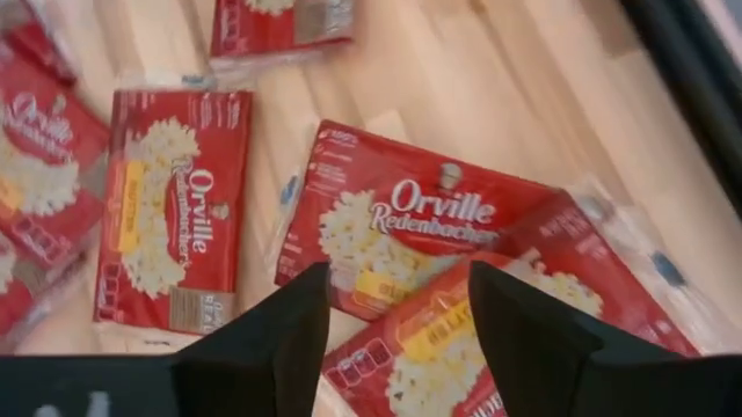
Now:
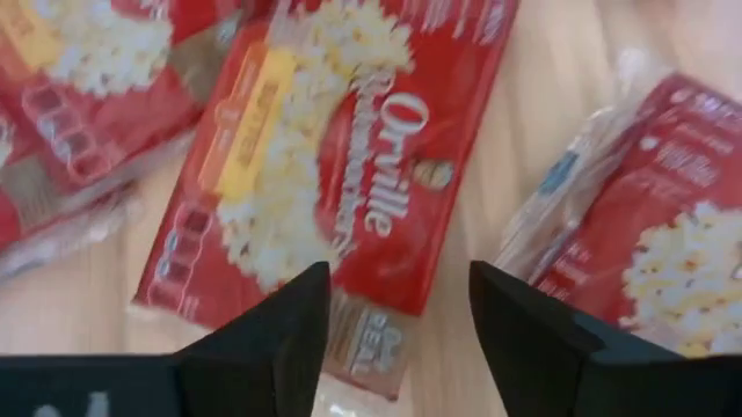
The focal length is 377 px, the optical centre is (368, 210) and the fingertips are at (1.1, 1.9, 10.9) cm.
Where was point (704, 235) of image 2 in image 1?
[350, 210]
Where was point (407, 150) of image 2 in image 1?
[206, 201]
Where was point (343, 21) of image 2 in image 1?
[161, 136]
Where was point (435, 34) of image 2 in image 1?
[208, 129]
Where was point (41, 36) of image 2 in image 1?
[12, 192]
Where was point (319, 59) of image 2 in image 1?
[154, 162]
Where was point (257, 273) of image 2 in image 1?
[146, 290]
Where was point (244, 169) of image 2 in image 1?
[130, 234]
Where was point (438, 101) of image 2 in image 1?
[216, 169]
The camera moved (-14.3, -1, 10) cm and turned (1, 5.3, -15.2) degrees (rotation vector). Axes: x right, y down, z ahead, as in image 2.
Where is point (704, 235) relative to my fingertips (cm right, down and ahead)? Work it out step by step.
Match in image 1: (350, 210)
Lens distortion: small
Without the rotation = (350, 210) rotated by (-1, -5.3, 15.2) degrees = (315, 207)
Shift in x = 315 - 704 = -389 px
Pixels from centre = 315 - 368 = -53 px
Depth = (focal length * move right - pixels from centre * move ahead) / shift = (377 * (-14.3) - (-53) * 10) / (-389) = (-5391.1 - (-530)) / (-389) = -4861.1 / (-389) = 12.5 cm
Right of the camera: about 11.3 cm
Down from the camera: about 0.8 cm
Offset = (right, down, depth) - fingertips = (11.3, 0.8, 12.5) - (1.1, 1.9, 10.9) = (10.2, -1.1, 1.6) cm
Between the fingers? no
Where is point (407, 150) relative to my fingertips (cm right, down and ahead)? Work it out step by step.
Match in image 1: (206, 201)
Lens distortion: small
Without the rotation = (206, 201) rotated by (-1, -5.3, 15.2) degrees = (171, 159)
Shift in x = 171 - 407 = -236 px
Pixels from centre = 171 - 368 = -197 px
Depth = (focal length * move right - pixels from centre * move ahead) / shift = (377 * (-14.3) - (-197) * 10) / (-236) = (-5391.1 - (-1970)) / (-236) = -3421.1 / (-236) = 14.5 cm
Right of the camera = (x - centre x) * depth / focal length = (407 - 368) * 14.5 / 377 = 1.5 cm
Down from the camera = (y - centre y) * depth / focal length = (150 - 210) * 14.5 / 377 = -2.3 cm
Offset = (right, down, depth) - fingertips = (1.5, -2.3, 14.5) - (1.1, 1.9, 10.9) = (0.4, -4.2, 3.6) cm
Between the fingers? no
